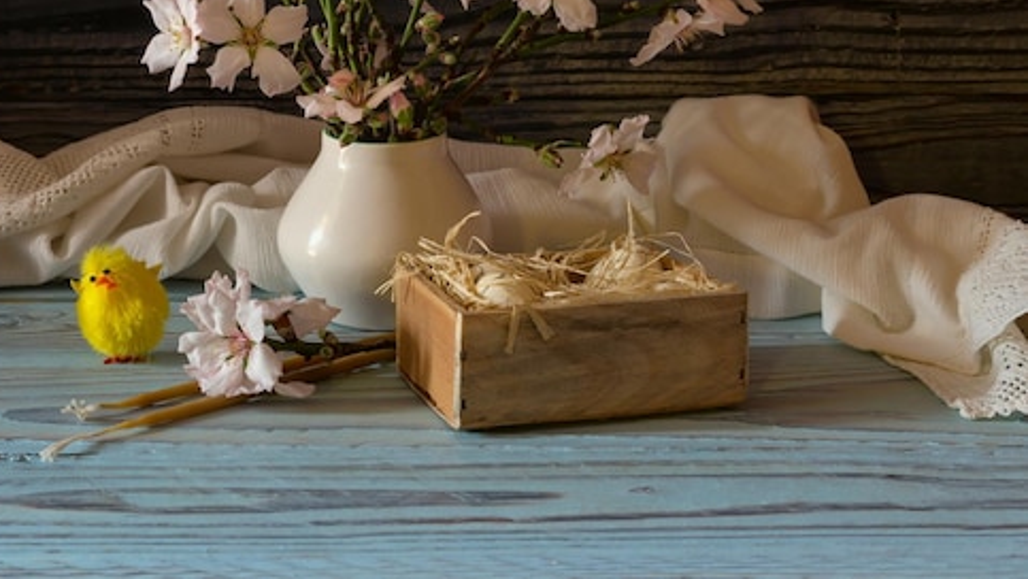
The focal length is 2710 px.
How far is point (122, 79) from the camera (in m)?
1.437
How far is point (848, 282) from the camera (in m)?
1.211
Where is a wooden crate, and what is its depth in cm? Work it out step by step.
Position in the image: (573, 356)
Endpoints: (399, 356), (748, 356)
Size in the image = 748 - 399 = 349 px
True size ≈ 14.1 cm
Depth = focal length * true size / size in the image = 2710 * 14.1 / 349 = 109.5 cm
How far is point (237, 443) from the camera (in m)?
1.077
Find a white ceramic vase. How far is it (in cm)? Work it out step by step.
Position in the image: (371, 220)
Endpoints: (296, 282), (448, 154)
Size in the image = sqrt((448 - 296)^2 + (282 - 154)^2) = 199 px
True size ≈ 8.7 cm
Depth = focal length * true size / size in the image = 2710 * 8.7 / 199 = 118.5 cm
